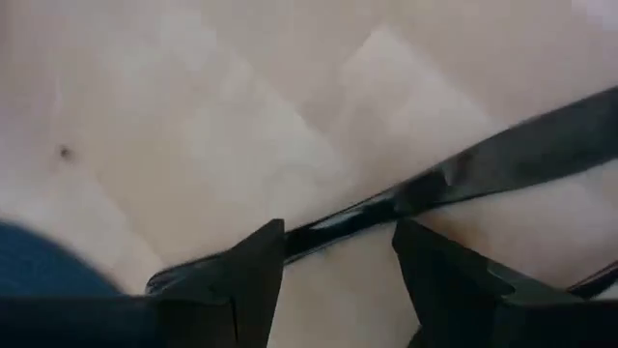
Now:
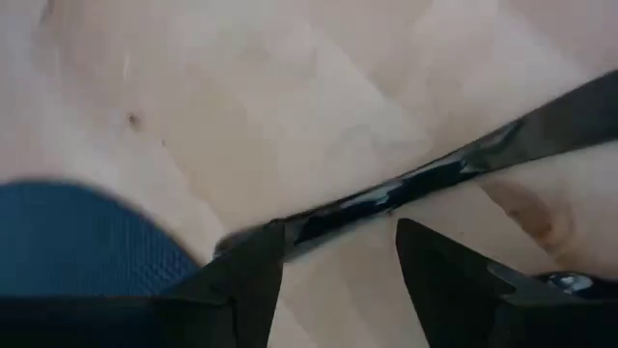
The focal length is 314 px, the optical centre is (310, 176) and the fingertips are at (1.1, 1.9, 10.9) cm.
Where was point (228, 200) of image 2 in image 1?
[164, 234]
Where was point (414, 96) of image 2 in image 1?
[343, 133]
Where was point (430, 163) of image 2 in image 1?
[368, 199]
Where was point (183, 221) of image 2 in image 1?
[118, 258]
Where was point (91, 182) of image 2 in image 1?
[13, 219]
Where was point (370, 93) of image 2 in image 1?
[301, 129]
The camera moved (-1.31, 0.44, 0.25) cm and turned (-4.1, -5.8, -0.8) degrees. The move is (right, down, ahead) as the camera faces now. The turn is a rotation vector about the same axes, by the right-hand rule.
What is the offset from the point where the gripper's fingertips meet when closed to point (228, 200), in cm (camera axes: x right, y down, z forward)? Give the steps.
Match in image 1: (164, 234)
Lens distortion: small
With the camera's turn undone = (164, 234) rotated by (4.1, 5.8, 0.8) degrees = (202, 207)
Parallax in x = 202 - 228 = -26 px
Pixels from centre = 202 - 310 = -108 px
Depth = (focal length * move right - pixels from centre * move ahead) / parallax = (314 * (-1.31) - (-108) * 0.25) / (-26) = (-411.34 - (-27)) / (-26) = -384.34 / (-26) = 14.8 cm
Right of the camera = (x - centre x) * depth / focal length = (228 - 310) * 14.8 / 314 = -3.9 cm
Down from the camera = (y - centre y) * depth / focal length = (200 - 176) * 14.8 / 314 = 1.1 cm
Offset = (right, down, depth) - fingertips = (-3.9, 1.1, 14.8) - (1.1, 1.9, 10.9) = (-5.0, -0.8, 3.9) cm
Between the fingers? no
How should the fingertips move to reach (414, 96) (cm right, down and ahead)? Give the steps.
Match in image 1: (343, 133)
Lens distortion: small
With the camera's turn undone = (343, 133) rotated by (4.1, 5.8, 0.8) degrees = (377, 110)
Parallax in x = 377 - 414 = -37 px
Pixels from centre = 377 - 310 = 67 px
Depth = (focal length * move right - pixels from centre * move ahead) / parallax = (314 * (-1.31) - 67 * 0.25) / (-37) = (-411.34 - 16.75) / (-37) = -428.09 / (-37) = 11.6 cm
Right of the camera = (x - centre x) * depth / focal length = (414 - 310) * 11.6 / 314 = 3.8 cm
Down from the camera = (y - centre y) * depth / focal length = (96 - 176) * 11.6 / 314 = -3.0 cm
Offset = (right, down, depth) - fingertips = (3.8, -3.0, 11.6) - (1.1, 1.9, 10.9) = (2.7, -4.9, 0.7) cm
Between the fingers? no
